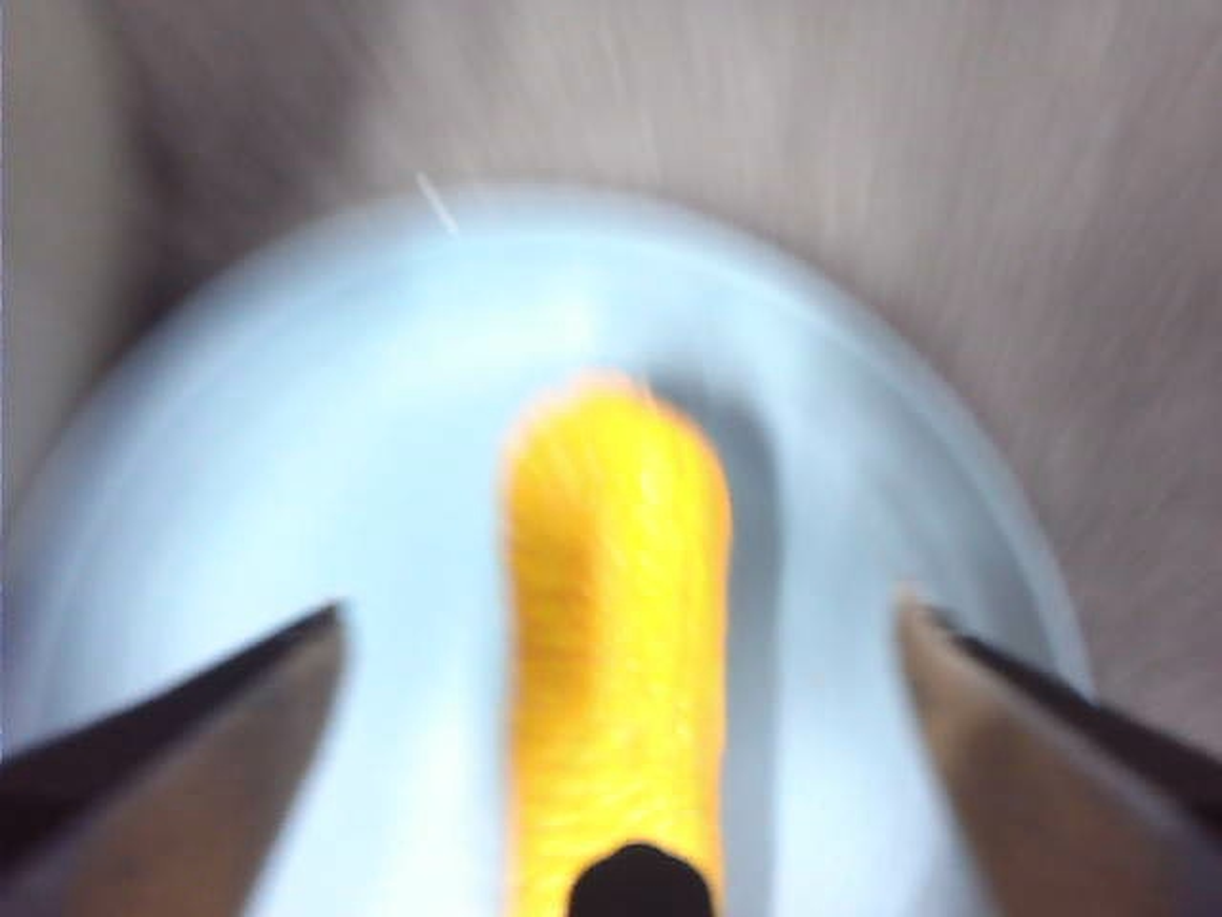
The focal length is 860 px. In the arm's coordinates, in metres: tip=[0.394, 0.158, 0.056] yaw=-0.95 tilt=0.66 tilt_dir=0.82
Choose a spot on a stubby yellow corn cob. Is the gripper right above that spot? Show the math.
Stubby yellow corn cob: pixel (617, 497)
Going straight down, the gripper lands at: (631, 625)
Offset right in the image: about -0.001 m
Offset up in the image: about 0.021 m
Image right, in the arm's axes = (cos(yaw), sin(yaw)) = (cos(-0.95), sin(-0.95)) = (0.582, -0.813)
Image up, in the arm's axes = (-sin(yaw), cos(yaw)) = (0.813, 0.582)
Move = offset right * image right + offset up * image up = -0.001 * (0.582, -0.813) + 0.021 * (0.813, 0.582) = (0.016, 0.013) m
New position = tip + move = (0.394, 0.158) + (0.016, 0.013) = (0.410, 0.171) m
Distance to move = sqrt(0.016^2 + 0.013^2) = 0.021 m
Lined up (within 0.02 m)? 0.021 >= 0.02, so no
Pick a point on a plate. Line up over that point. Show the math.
Plate: pixel (291, 453)
Going straight down, the gripper lands at: (631, 625)
Offset right in the image: about -0.077 m
Offset up in the image: about 0.039 m
Image right, in the arm's axes = (cos(yaw), sin(yaw)) = (cos(-0.95), sin(-0.95)) = (0.582, -0.813)
Image up, in the arm's axes = (-sin(yaw), cos(yaw)) = (0.813, 0.582)
Move = offset right * image right + offset up * image up = -0.077 * (0.582, -0.813) + 0.039 * (0.813, 0.582) = (-0.013, 0.085) m
New position = tip + move = (0.394, 0.158) + (-0.013, 0.085) = (0.381, 0.243) m
Distance to move = sqrt((-0.013)^2 + 0.085^2) = 0.086 m
Lined up before moving (within 0.02 m)? 0.086 >= 0.02, so no
